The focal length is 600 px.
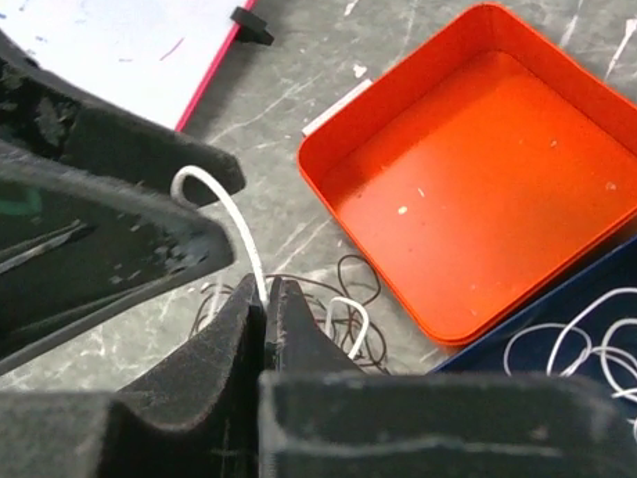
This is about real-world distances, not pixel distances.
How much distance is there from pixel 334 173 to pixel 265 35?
0.505 feet

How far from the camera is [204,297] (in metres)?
0.48

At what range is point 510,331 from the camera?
1.227ft

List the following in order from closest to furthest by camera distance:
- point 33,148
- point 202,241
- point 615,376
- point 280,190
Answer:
1. point 202,241
2. point 33,148
3. point 615,376
4. point 280,190

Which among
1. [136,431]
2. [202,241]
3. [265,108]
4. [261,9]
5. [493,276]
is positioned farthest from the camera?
[261,9]

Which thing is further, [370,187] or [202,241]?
[370,187]

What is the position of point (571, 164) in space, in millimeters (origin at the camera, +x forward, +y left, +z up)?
(419, -174, 52)

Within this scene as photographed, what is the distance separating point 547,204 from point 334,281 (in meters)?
0.16

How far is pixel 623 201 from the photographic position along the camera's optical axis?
39.9cm

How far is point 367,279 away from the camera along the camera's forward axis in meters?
0.44

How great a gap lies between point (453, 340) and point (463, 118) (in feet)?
0.62

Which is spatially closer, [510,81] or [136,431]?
[136,431]

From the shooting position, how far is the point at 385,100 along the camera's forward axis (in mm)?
450

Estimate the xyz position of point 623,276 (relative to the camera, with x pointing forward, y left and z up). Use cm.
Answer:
(38.3, -19.1, -2.3)

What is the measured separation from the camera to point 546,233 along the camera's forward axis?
0.41 metres

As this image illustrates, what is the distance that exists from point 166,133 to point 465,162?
0.969 feet

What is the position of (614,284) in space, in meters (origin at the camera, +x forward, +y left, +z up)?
(0.383, -0.185, -0.028)

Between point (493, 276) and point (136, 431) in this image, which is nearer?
point (136, 431)

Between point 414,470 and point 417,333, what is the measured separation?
0.39 m

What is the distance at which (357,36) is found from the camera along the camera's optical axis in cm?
52.3

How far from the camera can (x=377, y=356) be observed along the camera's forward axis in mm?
420

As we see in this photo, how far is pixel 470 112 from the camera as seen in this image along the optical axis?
459 mm

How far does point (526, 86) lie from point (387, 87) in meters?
0.10
